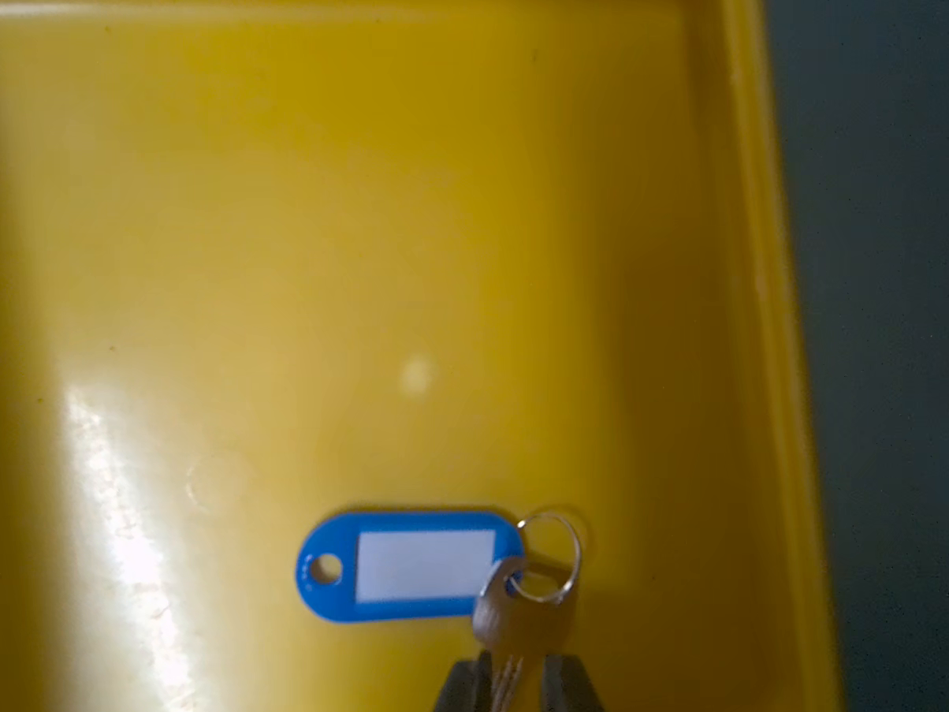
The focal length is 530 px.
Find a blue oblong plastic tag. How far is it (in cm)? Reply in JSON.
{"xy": [416, 558], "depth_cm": 11.4}
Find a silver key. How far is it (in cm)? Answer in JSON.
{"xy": [522, 627], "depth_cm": 11.9}
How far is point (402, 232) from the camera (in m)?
0.12
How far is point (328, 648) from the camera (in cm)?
11.2
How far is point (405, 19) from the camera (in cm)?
11.5
